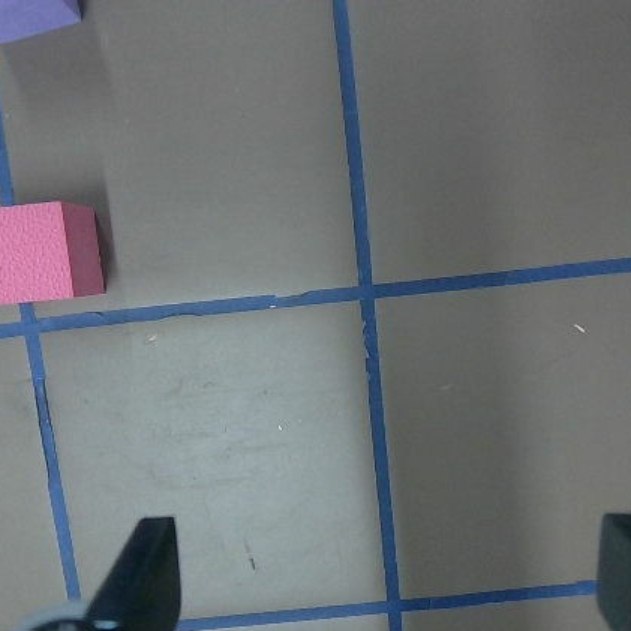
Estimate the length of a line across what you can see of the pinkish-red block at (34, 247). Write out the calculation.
Actual size ≈ 5.9 cm
Endpoints: (30, 204), (39, 300)
Size in the image = sqrt((39 - 30)^2 + (300 - 204)^2) = 96 px
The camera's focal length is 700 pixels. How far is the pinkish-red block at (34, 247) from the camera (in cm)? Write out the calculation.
Depth = focal length * actual size / size in the image = 700 * 5.9 / 96 = 43.0 cm
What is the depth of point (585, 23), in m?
0.461
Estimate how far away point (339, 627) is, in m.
0.534
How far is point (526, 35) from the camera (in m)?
0.463
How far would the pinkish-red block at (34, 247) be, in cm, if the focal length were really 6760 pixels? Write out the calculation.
Depth = focal length * actual size / size in the image = 6760 * 5.9 / 96 = 415.5 cm
